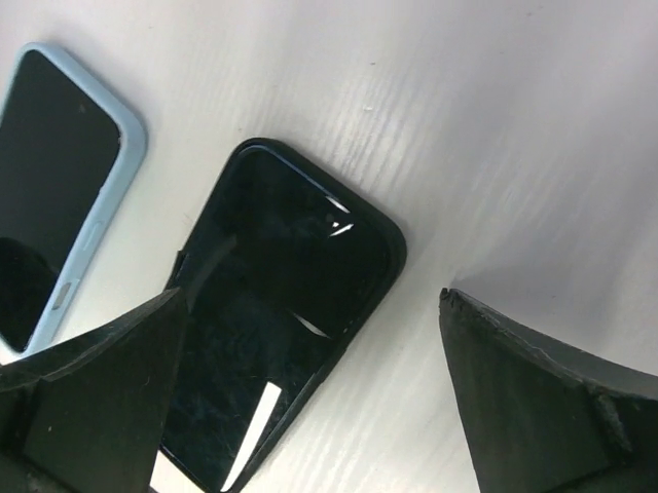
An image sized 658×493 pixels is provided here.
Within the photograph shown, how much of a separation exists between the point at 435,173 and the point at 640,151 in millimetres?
57

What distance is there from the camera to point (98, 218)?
0.195 meters

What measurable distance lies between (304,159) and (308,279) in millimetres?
44

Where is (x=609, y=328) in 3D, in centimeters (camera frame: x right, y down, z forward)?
(8.6, 2.5, 13.7)

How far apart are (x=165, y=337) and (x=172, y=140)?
93 millimetres

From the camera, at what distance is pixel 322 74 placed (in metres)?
0.156

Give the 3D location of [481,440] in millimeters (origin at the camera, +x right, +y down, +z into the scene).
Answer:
(38, 49, 113)

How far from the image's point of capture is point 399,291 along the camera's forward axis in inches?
6.27

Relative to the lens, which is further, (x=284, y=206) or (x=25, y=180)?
(x=25, y=180)

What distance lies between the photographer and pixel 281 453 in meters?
0.191

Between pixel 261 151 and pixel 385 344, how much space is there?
0.275 ft

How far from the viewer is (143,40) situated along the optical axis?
18.0 centimetres

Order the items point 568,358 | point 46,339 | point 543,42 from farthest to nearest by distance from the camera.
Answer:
point 46,339, point 543,42, point 568,358

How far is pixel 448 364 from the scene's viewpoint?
14.0 cm

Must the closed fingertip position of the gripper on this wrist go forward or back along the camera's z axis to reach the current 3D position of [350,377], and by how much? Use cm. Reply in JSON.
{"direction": "forward", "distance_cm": 2.3}

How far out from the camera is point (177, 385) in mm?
194

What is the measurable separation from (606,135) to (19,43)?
248 mm

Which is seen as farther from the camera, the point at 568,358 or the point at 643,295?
the point at 643,295

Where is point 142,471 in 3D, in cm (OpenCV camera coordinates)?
(-4.7, 5.7, 11.0)

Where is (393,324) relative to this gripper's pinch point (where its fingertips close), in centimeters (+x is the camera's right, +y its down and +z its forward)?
(2.9, 1.1, 1.3)

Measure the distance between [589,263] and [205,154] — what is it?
143 millimetres

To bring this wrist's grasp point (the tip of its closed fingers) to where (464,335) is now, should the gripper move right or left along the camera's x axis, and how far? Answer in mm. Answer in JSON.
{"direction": "right", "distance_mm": 43}

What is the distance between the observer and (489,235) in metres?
0.145

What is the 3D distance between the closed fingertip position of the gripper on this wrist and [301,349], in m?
0.030

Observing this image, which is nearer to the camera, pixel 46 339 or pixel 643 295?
pixel 643 295

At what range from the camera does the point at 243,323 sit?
0.176 metres

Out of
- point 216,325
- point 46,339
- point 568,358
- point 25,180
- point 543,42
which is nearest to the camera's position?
point 568,358
